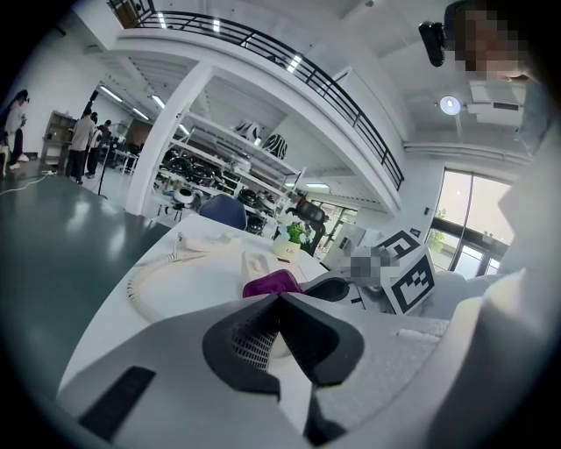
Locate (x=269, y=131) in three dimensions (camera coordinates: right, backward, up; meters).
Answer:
(-0.211, -2.834, 2.317)

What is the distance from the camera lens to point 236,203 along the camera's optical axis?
1.219m

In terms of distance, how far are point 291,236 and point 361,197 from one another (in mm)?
4443

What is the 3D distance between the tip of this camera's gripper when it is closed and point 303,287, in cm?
11.0

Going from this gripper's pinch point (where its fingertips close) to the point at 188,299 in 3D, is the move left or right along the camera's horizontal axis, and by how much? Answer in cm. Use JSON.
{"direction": "left", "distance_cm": 15.1}

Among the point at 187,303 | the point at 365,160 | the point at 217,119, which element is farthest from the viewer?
the point at 217,119

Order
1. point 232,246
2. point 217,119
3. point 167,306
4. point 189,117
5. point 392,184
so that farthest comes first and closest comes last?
point 217,119 > point 392,184 > point 189,117 > point 232,246 > point 167,306

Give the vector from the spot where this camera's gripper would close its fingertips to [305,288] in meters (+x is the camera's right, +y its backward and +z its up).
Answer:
(0.036, -0.089, -0.047)

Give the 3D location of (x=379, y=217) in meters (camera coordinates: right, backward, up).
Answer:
(3.129, -3.483, 0.236)

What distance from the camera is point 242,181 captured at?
18.410 feet

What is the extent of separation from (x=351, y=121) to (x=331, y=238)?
3.416 metres

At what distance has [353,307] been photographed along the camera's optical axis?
0.130 m

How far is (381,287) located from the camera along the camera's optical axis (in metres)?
0.120

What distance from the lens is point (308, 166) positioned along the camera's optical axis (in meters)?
3.738

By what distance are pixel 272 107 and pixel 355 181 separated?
268.6 centimetres

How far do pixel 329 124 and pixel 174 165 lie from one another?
7.865ft

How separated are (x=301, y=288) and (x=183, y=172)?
206.8 cm

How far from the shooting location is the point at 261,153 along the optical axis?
1.780 m

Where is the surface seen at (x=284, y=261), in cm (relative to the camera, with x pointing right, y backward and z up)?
(1.6, -32.8, -9.2)

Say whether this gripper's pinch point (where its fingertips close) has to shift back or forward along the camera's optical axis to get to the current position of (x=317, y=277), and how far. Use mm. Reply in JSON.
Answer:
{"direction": "forward", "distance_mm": 104}

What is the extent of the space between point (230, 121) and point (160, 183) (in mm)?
2837

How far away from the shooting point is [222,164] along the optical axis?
1577 mm

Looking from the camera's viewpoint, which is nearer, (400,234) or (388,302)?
(388,302)

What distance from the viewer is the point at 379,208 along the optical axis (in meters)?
3.459

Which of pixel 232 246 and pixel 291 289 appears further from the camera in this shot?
pixel 232 246

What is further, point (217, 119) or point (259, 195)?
point (217, 119)

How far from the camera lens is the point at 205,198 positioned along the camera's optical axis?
1994 millimetres
